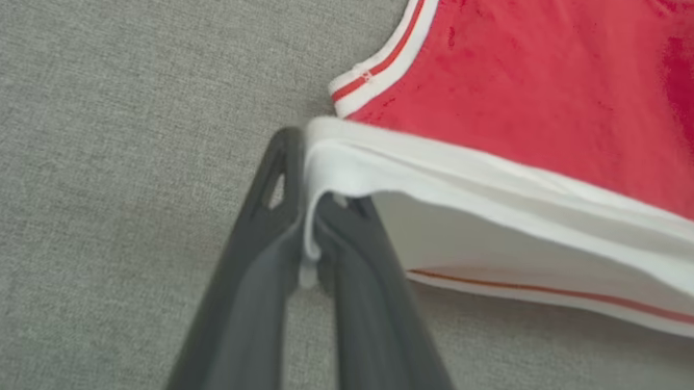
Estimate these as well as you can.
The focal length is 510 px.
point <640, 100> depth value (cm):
29.6
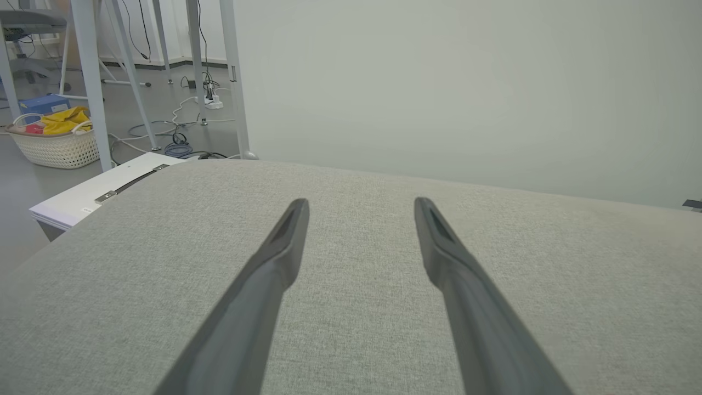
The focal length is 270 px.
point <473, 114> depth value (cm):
58.1
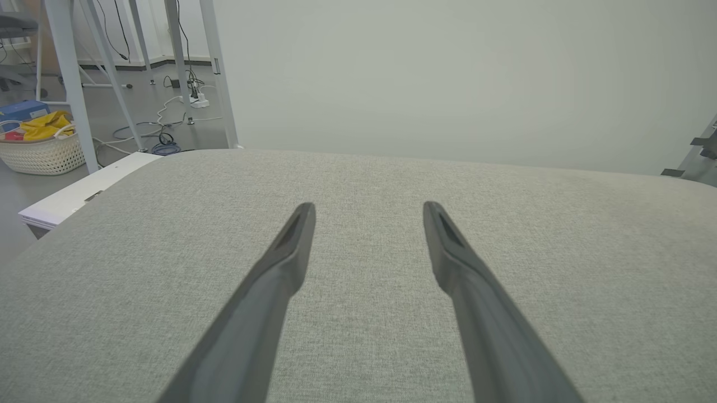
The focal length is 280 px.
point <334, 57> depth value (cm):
58.7
